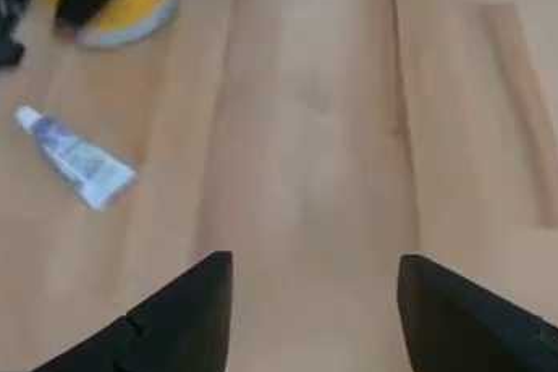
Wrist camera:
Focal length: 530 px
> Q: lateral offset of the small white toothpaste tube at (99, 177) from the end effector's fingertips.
left by 13.4 cm
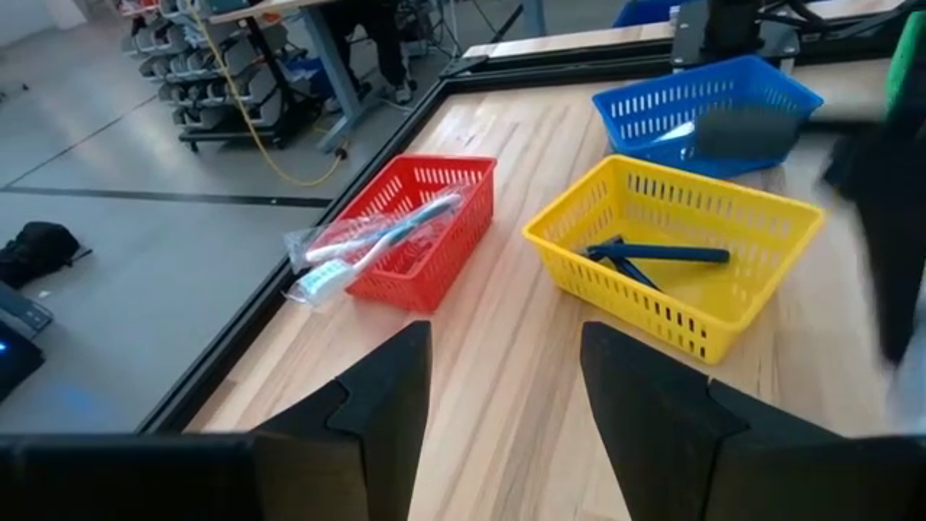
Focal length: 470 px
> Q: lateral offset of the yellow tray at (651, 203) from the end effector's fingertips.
right by 13.2 cm
